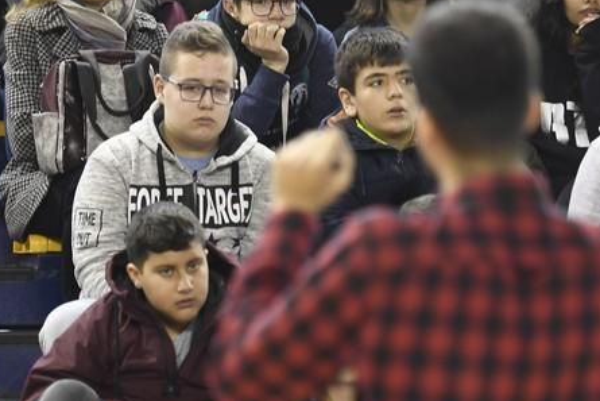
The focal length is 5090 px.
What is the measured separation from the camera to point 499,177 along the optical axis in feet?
20.5

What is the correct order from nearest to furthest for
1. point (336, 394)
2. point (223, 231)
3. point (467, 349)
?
point (467, 349), point (336, 394), point (223, 231)

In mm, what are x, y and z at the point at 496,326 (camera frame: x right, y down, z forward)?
(241, 153, 6230)

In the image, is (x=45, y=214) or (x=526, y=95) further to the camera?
(x=45, y=214)

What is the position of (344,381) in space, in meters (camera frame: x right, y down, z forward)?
(0.09, 0.36, 10.08)

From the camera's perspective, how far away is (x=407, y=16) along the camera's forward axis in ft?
45.0

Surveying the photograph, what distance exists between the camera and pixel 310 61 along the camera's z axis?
44.1ft

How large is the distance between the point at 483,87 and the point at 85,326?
499 cm

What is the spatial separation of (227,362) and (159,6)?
7.93m

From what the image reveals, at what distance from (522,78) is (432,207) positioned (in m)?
4.73

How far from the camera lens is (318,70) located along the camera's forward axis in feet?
44.1

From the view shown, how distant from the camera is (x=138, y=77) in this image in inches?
509

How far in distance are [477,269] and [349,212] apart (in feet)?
19.8

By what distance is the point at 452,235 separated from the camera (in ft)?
20.4

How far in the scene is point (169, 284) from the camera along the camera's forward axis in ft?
35.8

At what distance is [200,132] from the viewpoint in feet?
39.4

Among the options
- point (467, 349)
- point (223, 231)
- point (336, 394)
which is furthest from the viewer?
point (223, 231)

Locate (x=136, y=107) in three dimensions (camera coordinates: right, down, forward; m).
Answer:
(-0.41, -0.24, 12.93)

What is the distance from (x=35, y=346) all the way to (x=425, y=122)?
6576 mm

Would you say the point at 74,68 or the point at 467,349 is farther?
the point at 74,68

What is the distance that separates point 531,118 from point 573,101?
276 inches

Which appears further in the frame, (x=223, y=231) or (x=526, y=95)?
(x=223, y=231)

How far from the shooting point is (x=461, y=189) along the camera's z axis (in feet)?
20.5
